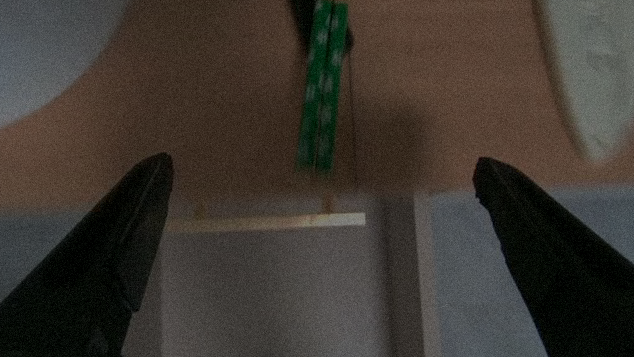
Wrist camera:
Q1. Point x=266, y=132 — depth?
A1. 19.3 cm

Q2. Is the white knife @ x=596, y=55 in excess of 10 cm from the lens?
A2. yes

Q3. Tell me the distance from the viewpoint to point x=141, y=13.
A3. 19.2 cm

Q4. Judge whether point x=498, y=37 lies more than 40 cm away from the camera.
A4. no

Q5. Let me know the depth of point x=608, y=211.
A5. 101.9 cm

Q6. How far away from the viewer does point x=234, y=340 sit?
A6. 57.4 cm

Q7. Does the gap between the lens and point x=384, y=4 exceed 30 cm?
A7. no

